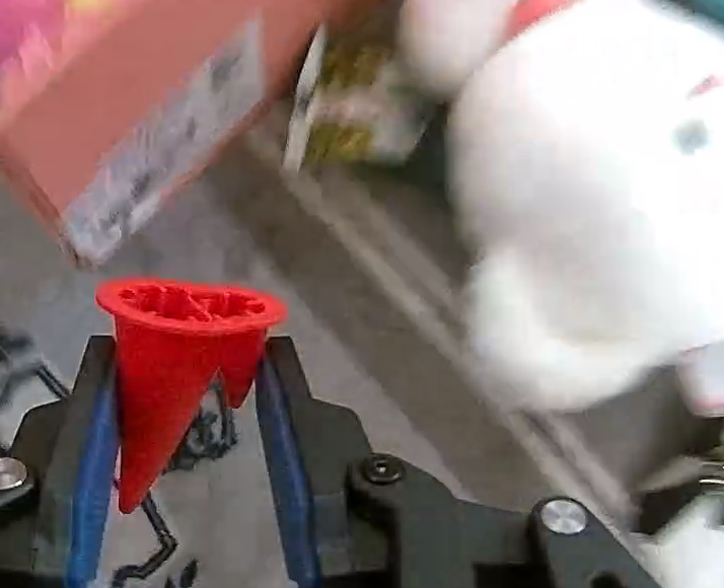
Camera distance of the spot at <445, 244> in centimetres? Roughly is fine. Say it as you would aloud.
twenty-four centimetres
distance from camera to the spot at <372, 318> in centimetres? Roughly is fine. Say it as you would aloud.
twenty-three centimetres
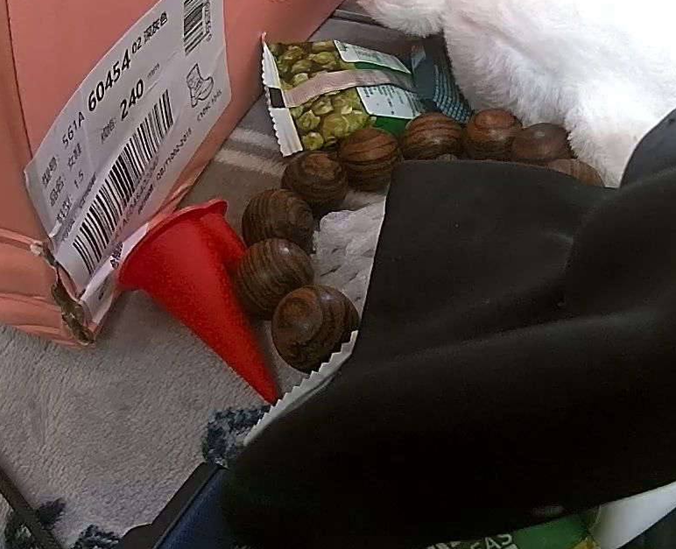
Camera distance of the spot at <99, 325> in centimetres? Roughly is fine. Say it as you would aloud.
thirteen centimetres
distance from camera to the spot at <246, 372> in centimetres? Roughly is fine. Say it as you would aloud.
twelve centimetres
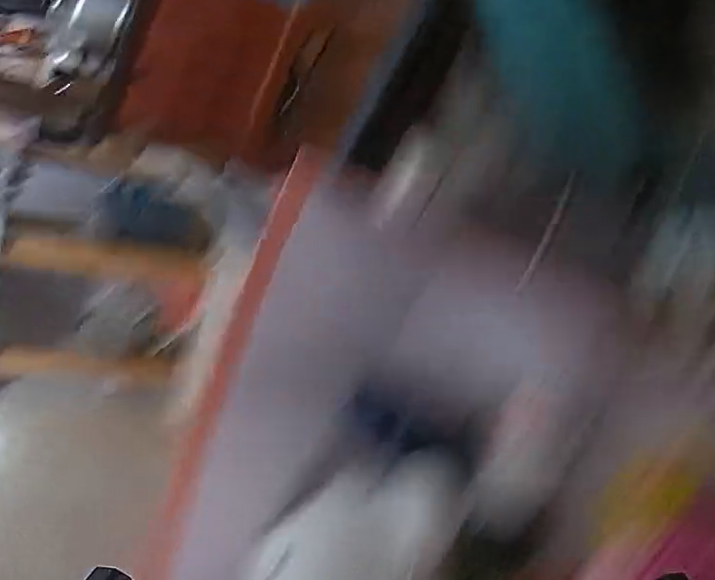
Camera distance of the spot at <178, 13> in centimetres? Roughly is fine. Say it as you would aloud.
one hundred seventeen centimetres
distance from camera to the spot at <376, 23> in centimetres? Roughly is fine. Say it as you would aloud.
one hundred twenty-two centimetres
